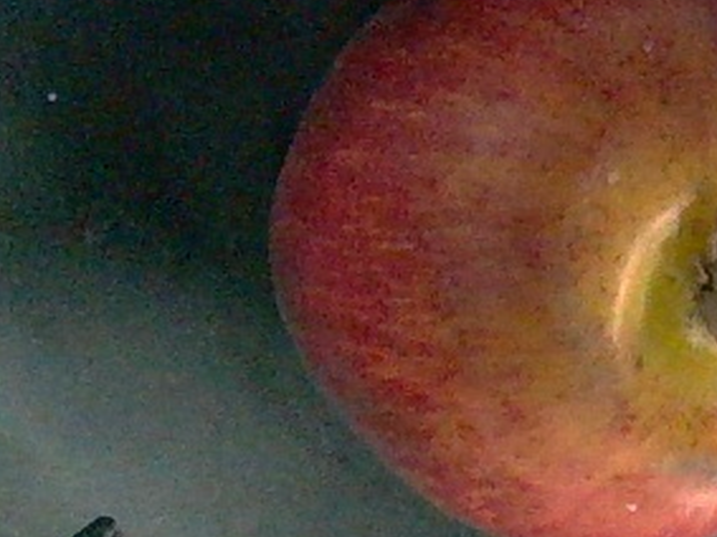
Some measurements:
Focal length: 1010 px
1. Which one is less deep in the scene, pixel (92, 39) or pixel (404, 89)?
Pixel (404, 89).
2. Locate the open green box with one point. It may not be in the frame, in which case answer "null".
null
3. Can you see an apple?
Yep.
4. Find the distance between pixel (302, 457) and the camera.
158 mm.
